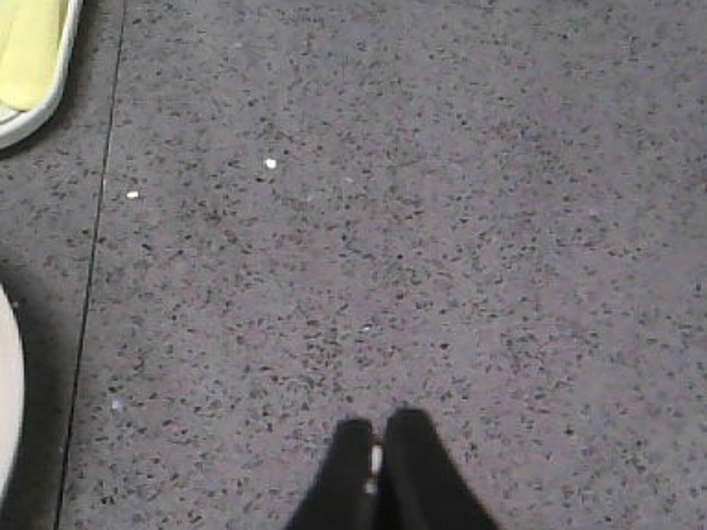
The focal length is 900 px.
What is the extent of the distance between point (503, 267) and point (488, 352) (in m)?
0.04

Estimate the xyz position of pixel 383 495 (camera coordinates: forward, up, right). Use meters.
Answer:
(0.092, -0.023, 0.003)

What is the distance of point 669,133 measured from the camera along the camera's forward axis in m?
0.36

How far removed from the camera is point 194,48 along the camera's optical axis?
0.40 metres

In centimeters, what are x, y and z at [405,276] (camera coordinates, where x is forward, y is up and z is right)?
(32.2, -0.4, 1.9)

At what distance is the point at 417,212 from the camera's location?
0.34 m

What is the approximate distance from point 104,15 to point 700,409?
302 mm

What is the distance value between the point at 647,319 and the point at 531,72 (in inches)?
5.07

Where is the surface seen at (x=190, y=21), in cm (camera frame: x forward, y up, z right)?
(41.1, 11.1, -7.4)

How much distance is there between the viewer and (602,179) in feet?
1.14

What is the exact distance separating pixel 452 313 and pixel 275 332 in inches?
2.40

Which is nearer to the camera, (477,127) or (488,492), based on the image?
(488,492)

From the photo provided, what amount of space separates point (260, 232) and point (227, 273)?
0.02 meters

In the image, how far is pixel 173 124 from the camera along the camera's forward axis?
37.1cm

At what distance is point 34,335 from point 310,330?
0.307ft

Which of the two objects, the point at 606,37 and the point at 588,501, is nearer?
the point at 588,501

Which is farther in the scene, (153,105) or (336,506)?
(153,105)

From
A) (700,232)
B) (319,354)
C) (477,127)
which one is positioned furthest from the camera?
(477,127)

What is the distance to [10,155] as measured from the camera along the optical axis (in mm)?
363

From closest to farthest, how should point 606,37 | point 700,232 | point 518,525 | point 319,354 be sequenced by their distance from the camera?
point 518,525
point 319,354
point 700,232
point 606,37

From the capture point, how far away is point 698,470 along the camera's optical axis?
27.5 centimetres

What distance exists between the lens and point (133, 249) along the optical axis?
1.092 ft

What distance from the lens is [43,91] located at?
1.203 ft
